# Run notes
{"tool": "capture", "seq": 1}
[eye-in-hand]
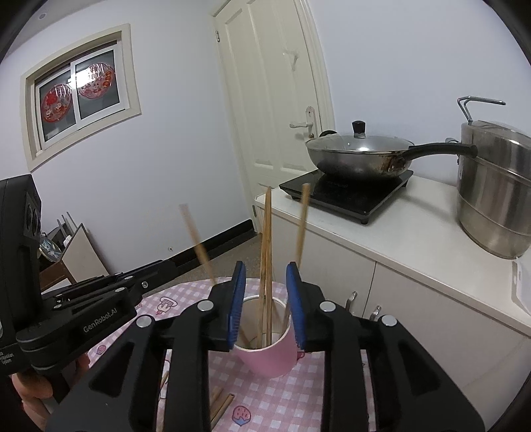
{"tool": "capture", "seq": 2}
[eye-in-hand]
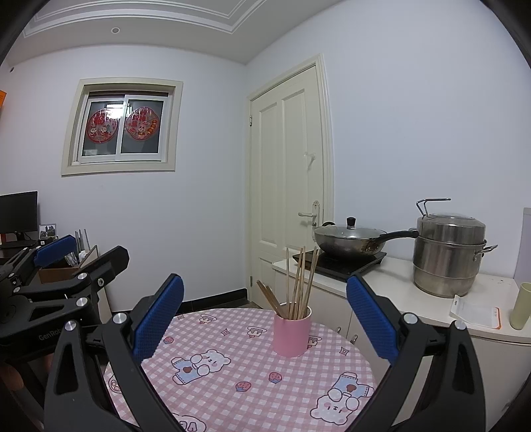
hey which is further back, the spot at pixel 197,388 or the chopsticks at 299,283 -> chopsticks at 299,283
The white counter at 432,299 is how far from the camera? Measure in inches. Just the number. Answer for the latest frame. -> 16.2
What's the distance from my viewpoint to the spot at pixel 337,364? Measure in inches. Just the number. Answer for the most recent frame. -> 13.0
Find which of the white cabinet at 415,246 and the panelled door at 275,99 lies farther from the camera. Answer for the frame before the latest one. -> panelled door
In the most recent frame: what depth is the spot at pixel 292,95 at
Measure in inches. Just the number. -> 52.9
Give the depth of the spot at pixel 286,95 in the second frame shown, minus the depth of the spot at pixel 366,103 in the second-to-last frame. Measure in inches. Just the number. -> 30.4
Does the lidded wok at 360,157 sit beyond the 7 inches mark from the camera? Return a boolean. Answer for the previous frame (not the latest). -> true
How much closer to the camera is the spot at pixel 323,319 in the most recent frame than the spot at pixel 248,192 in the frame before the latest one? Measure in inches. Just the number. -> 44.6
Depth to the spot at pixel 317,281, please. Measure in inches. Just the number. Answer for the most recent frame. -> 25.6
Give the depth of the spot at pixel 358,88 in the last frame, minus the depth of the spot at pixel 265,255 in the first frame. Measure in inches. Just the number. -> 26.8
